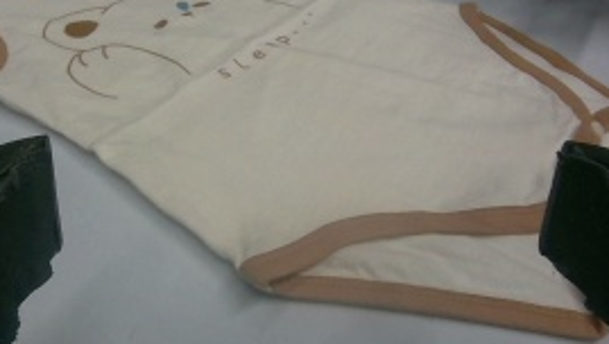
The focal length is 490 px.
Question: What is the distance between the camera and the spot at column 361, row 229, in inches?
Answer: About 8.0 inches.

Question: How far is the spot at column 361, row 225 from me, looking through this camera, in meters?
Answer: That's 0.204 meters.

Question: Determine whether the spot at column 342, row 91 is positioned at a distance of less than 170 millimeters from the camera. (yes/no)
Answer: no

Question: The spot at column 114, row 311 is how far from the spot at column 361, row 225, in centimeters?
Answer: The distance is about 9.9 centimeters.

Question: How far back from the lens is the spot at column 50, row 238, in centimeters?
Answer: Depth: 8.0 centimeters.

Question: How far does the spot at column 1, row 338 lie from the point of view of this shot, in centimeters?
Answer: Estimated at 6.9 centimeters.

